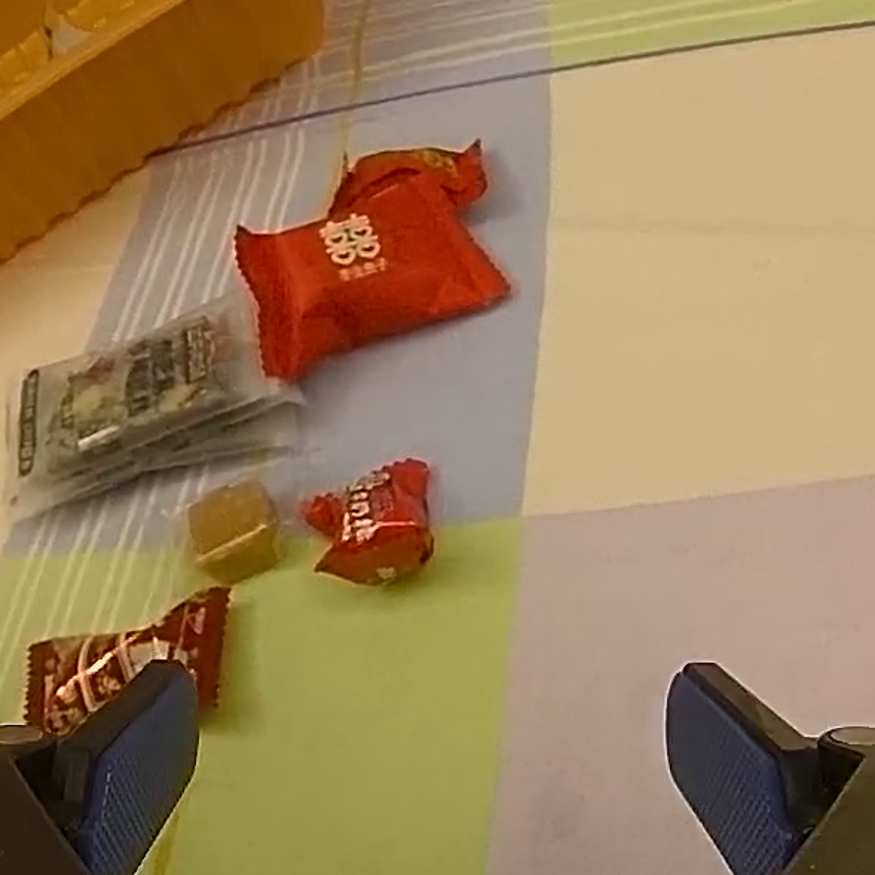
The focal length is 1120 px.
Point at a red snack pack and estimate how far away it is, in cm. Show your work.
Location: (370, 268)
Edges: (256, 309), (467, 228)
Apparent size = √((467 − 256)² + (309 − 228)²) = 226 px
Real size ≈ 6.2 cm
Distance = focal length × real size / apparent size = 1120 × 6.2 / 226 = 30.7 cm
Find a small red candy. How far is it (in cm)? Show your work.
Location: (373, 528)
Edges: (322, 536), (430, 514)
Apparent size = √((430 − 322)² + (536 − 514)²) = 110 px
Real size ≈ 2.4 cm
Distance = focal length × real size / apparent size = 1120 × 2.4 / 110 = 24.4 cm
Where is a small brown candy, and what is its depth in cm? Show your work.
Location: (232, 531)
Edges: (218, 488), (249, 579)
Apparent size = √((249 − 218)² + (579 − 488)²) = 96 px
Real size ≈ 2.4 cm
Distance = focal length × real size / apparent size = 1120 × 2.4 / 96 = 28.0 cm
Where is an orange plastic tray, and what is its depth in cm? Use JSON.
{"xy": [214, 15], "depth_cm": 35.6}
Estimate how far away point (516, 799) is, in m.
0.210
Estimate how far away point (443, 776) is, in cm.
21.8
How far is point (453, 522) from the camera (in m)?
0.257
